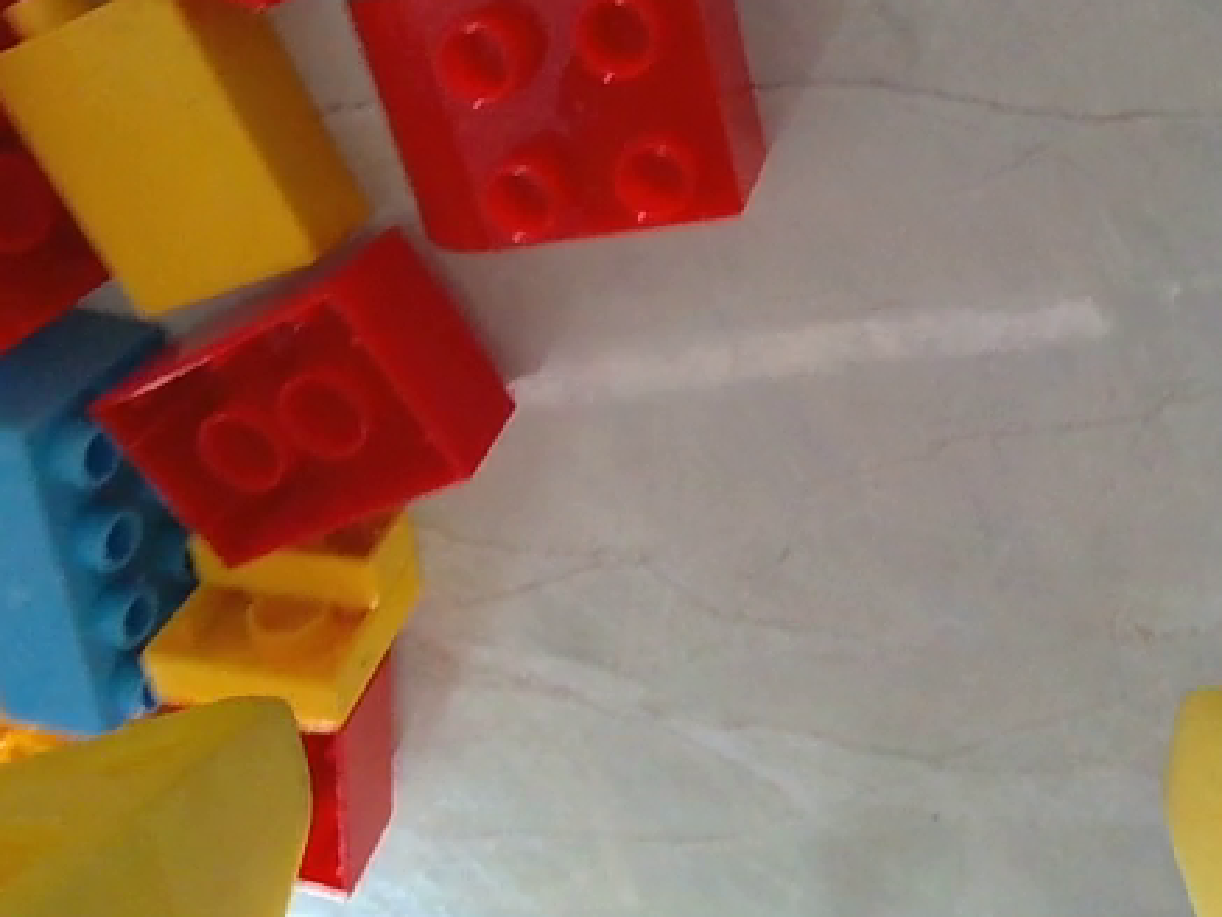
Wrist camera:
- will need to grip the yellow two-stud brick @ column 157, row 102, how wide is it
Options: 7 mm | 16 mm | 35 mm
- 35 mm
